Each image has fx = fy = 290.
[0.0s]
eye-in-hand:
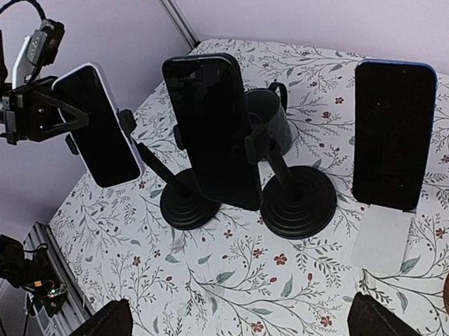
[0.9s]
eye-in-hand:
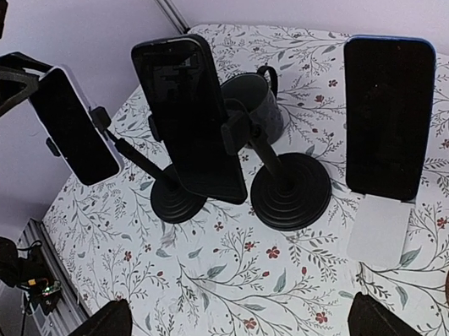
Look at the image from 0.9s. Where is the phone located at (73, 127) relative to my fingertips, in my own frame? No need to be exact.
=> left by 18cm; up by 1cm; forward by 22cm
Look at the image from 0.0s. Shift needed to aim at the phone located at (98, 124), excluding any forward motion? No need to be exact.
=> left by 16cm; up by 1cm
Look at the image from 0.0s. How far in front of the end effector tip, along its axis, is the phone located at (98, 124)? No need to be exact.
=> ~23cm
